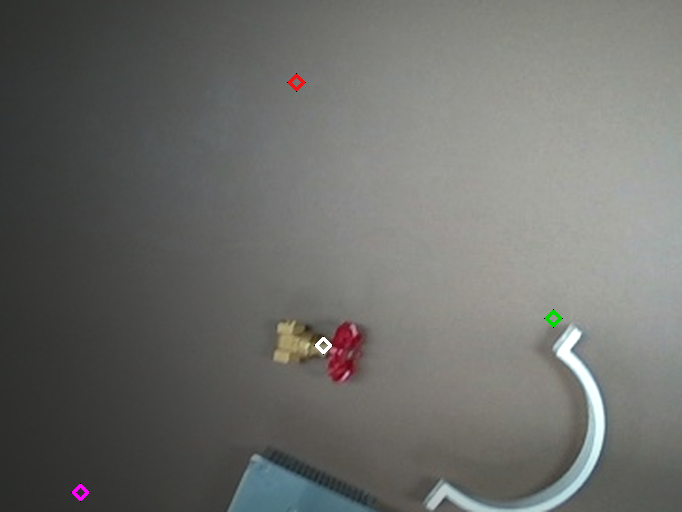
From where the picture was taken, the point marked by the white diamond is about 62.0 cm away.
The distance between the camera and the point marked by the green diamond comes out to 62.2 cm.
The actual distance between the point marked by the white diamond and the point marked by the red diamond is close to 22.8 cm.
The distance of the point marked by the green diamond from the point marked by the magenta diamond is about 46.5 cm.
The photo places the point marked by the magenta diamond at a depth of 66.8 cm.
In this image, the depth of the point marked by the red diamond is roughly 63.9 cm.
